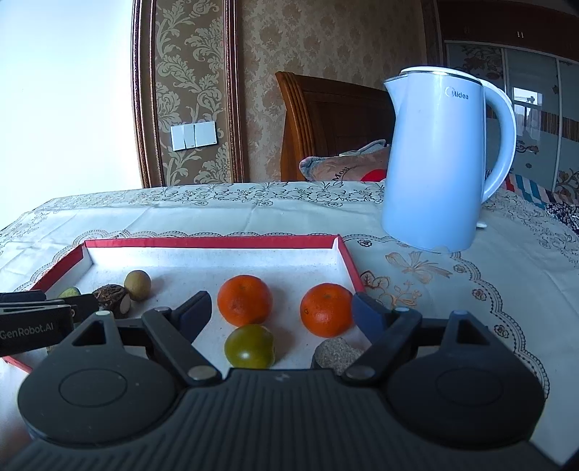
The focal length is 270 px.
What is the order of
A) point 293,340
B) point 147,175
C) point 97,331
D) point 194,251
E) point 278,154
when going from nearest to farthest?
point 97,331, point 293,340, point 194,251, point 147,175, point 278,154

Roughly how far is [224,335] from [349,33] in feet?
5.71

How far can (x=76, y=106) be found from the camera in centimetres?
63.6

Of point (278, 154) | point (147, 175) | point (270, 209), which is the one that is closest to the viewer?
point (270, 209)

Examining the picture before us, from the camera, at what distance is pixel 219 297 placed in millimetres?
201

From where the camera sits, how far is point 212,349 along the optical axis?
0.602ft

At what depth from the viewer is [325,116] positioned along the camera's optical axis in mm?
1211

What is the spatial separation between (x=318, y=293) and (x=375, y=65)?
1878 millimetres

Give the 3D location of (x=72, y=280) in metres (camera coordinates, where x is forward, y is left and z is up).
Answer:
(0.245, 0.246, -0.061)

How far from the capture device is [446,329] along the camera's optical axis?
0.07 m

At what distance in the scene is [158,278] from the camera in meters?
0.26

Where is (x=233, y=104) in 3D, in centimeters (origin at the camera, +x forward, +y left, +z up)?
(95.8, 18.6, 48.2)

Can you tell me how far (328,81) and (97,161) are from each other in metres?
1.14

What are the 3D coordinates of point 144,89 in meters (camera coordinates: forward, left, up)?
(0.722, 0.451, 0.461)

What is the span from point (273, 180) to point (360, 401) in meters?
1.24

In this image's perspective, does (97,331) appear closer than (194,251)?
Yes

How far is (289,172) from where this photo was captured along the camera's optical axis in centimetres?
121.0

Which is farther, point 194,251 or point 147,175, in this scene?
point 147,175

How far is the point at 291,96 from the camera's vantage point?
42.40 inches

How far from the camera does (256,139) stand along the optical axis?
1134mm

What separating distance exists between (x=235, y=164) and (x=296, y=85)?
0.46m

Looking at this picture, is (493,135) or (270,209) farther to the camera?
(493,135)

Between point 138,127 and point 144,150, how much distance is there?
8.4 cm
